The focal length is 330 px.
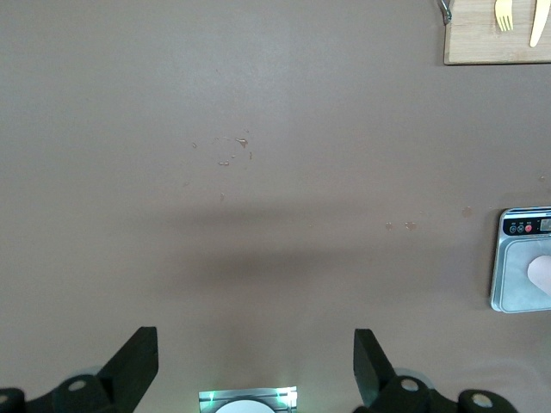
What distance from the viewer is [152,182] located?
558 mm

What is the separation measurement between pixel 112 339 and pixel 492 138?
78.1cm

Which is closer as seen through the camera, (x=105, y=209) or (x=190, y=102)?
(x=190, y=102)

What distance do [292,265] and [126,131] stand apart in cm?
36.2

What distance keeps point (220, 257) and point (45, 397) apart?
0.494 meters

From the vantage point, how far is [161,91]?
0.523 m

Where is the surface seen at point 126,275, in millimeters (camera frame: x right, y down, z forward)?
(-272, 118, 596)

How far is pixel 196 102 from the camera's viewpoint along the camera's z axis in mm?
531

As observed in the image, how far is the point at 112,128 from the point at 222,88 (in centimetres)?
18.9

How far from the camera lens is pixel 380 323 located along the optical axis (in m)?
0.653

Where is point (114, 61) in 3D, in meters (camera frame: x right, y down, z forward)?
(-0.252, -0.229, 0.508)

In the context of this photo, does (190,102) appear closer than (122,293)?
Yes

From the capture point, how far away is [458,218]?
0.608m

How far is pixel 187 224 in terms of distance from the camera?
0.579 m

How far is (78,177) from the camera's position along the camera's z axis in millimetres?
549

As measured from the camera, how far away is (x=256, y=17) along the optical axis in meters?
0.505

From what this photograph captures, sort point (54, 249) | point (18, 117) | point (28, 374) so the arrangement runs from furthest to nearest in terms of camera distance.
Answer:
point (28, 374) → point (54, 249) → point (18, 117)

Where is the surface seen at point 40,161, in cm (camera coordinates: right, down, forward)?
(-38.8, -8.0, 53.8)

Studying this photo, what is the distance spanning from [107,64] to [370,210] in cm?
49.0

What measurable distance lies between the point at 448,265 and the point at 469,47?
0.379 m

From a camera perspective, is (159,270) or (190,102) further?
(159,270)

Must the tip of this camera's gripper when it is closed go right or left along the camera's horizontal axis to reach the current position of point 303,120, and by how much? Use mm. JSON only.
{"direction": "right", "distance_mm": 52}

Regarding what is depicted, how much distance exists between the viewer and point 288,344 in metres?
0.652

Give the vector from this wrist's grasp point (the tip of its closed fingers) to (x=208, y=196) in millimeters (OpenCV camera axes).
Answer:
(-108, -86, 406)

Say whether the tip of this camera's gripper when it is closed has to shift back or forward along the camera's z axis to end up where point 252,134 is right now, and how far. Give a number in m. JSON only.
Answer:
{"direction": "forward", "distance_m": 0.384}

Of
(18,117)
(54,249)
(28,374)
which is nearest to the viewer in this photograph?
(18,117)

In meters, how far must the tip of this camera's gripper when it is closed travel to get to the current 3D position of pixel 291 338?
0.521
